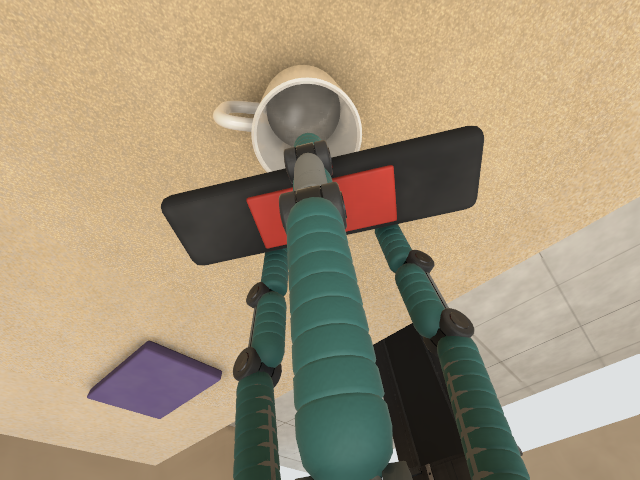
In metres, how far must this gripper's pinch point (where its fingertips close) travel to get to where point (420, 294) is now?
0.067

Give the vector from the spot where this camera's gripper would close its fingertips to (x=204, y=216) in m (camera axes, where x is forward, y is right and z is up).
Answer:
(-0.010, -0.068, 0.003)

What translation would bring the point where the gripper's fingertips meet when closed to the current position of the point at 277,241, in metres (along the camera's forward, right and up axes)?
(0.000, -0.029, -0.011)

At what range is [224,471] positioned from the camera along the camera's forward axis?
2.167 m

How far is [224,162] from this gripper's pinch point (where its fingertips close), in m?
0.221

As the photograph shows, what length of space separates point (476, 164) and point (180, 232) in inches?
6.64

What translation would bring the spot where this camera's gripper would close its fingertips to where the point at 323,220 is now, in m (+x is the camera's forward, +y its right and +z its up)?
(-0.103, -0.003, -0.005)

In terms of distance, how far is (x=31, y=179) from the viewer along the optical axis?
0.340 m

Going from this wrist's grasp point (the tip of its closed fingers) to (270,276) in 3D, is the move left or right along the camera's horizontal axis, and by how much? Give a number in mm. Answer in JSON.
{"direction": "left", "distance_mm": 32}

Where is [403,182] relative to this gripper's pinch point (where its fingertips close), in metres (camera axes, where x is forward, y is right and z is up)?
(-0.013, 0.042, 0.022)

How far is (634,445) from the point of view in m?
2.876

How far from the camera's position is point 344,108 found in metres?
0.286

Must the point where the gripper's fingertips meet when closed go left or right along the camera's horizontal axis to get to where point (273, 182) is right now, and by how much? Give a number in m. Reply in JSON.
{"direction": "left", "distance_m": 0.028}

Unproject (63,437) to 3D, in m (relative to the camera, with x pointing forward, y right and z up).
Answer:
(0.724, -0.624, -0.481)

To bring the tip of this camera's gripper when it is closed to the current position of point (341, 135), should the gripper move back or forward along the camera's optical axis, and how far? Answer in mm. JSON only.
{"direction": "forward", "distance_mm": 125}

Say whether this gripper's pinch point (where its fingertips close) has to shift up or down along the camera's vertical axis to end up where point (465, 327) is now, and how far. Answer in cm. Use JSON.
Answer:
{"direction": "down", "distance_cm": 4.6}

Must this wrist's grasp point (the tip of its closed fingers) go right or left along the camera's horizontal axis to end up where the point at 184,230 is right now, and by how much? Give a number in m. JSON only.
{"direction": "left", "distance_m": 0.081}

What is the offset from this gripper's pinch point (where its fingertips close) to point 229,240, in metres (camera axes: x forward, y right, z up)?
(0.001, -0.057, -0.010)

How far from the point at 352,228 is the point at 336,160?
4.1 centimetres
